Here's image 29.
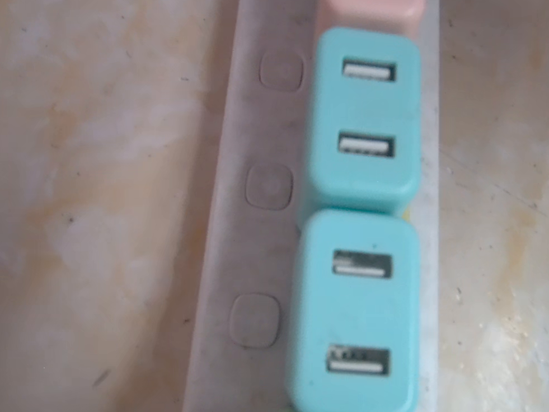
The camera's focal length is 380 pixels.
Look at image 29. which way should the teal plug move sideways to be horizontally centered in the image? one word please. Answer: Left
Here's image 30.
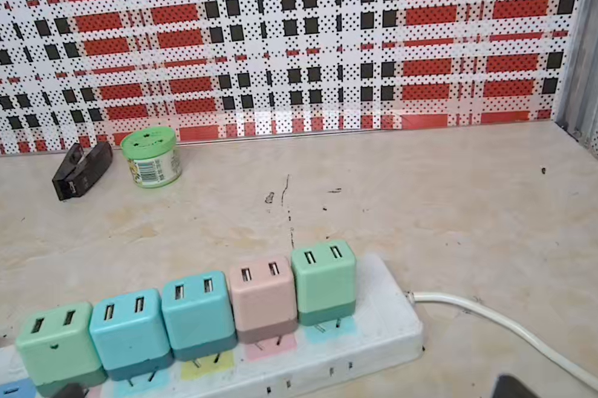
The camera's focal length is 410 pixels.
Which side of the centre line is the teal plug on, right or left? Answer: Left
